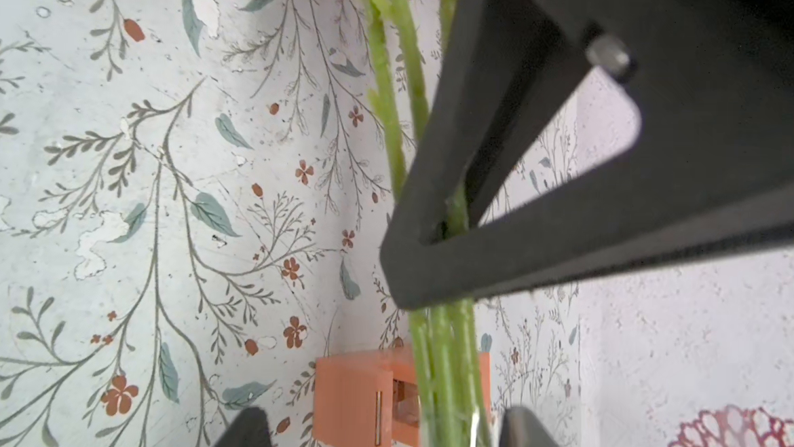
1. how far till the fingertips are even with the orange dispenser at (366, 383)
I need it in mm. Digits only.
117
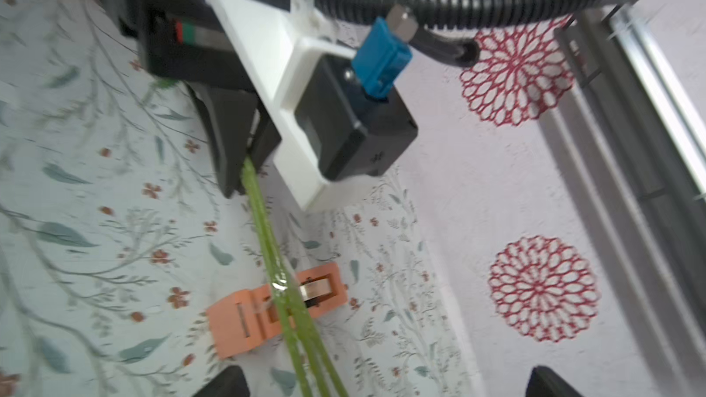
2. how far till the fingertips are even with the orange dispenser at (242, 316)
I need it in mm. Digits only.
109
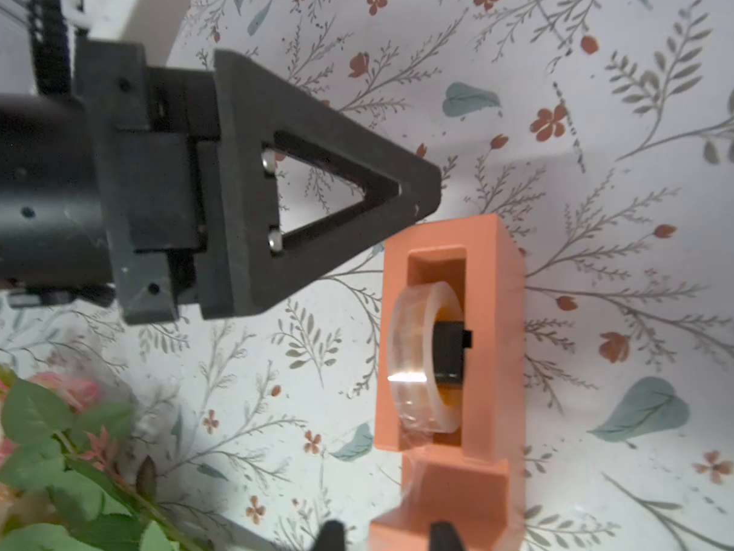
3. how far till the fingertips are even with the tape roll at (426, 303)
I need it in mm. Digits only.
58
